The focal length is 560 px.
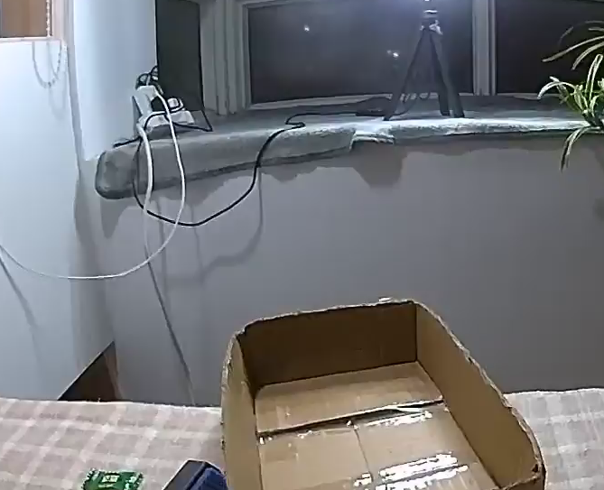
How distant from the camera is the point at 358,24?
145.3cm

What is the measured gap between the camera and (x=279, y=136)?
783 mm

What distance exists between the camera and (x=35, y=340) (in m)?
0.739

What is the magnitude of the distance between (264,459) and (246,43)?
134.4 cm

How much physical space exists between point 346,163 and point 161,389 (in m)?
0.514

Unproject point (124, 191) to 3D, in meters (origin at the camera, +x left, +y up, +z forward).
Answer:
(0.283, 0.087, 0.844)

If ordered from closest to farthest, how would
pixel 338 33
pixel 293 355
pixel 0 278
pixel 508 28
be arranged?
pixel 293 355
pixel 0 278
pixel 508 28
pixel 338 33

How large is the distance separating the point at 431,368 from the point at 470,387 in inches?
3.46

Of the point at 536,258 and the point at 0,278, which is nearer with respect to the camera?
the point at 0,278

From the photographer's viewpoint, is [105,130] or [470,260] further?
[105,130]

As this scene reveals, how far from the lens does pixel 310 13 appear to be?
147.1cm

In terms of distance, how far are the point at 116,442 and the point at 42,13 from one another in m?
0.690

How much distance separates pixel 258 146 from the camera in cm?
79.4

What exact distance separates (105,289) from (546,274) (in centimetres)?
71.9

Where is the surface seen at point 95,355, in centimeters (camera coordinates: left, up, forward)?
(35.8, -17.1, 88.7)

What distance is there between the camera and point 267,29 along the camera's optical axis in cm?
150.6

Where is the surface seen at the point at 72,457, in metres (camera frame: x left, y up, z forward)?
(0.202, -0.165, 0.417)

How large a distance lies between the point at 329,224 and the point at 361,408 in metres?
0.409

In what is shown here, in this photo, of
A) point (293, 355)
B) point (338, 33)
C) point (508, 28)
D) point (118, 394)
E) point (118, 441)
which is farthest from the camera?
point (338, 33)

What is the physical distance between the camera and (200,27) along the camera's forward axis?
1446 millimetres

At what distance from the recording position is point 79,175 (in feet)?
2.848

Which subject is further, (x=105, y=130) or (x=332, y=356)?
(x=105, y=130)

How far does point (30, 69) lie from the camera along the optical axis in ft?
2.375
